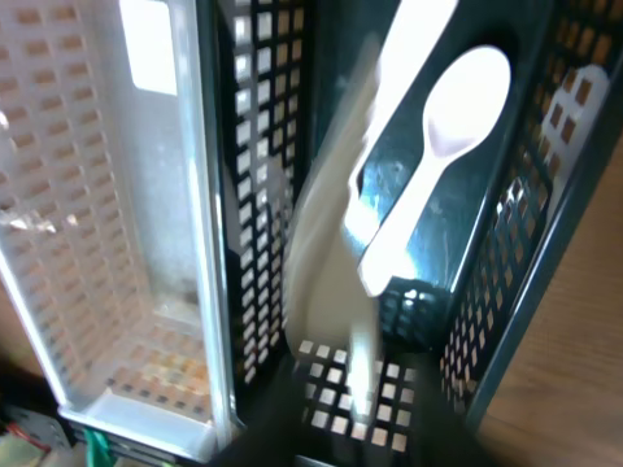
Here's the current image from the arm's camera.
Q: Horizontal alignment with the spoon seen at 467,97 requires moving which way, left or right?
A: right
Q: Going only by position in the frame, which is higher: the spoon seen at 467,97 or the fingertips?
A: the spoon seen at 467,97
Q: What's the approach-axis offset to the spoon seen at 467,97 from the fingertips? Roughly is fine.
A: about 13 centimeters
